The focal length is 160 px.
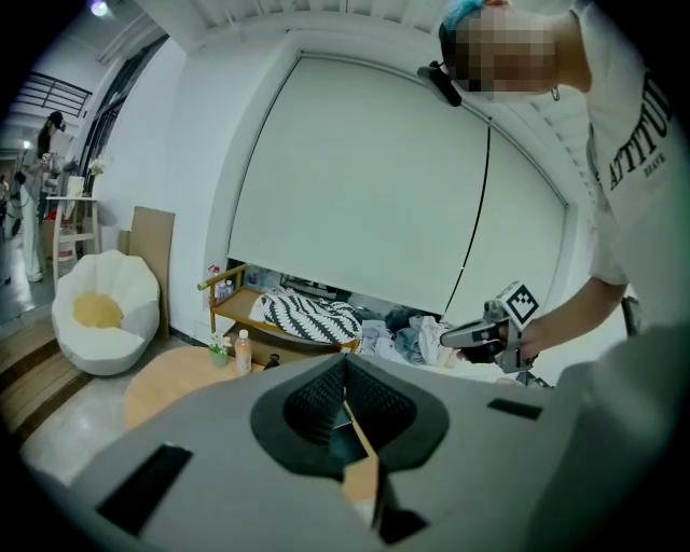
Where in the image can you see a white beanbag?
(102, 314)

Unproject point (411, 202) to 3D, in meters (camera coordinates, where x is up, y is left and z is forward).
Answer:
(0.511, -0.442, 1.018)

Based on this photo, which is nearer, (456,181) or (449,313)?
(456,181)

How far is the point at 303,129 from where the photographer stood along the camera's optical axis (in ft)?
2.869

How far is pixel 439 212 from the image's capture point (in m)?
1.041

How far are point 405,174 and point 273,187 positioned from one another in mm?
902

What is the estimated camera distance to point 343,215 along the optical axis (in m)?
1.022

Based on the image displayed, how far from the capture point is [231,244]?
1.027 meters

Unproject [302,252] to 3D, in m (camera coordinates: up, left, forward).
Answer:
(0.159, 0.299, 1.066)

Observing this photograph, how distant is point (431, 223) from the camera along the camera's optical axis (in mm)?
1057

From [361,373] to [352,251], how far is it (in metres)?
1.016

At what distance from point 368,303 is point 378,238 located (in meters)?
0.810

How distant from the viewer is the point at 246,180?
93.3 cm

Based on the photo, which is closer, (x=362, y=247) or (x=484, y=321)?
(x=484, y=321)

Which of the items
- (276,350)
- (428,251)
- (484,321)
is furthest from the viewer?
(428,251)

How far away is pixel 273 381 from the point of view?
2.70 inches

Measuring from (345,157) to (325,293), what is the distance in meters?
1.241

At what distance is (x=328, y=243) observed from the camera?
3.474 ft
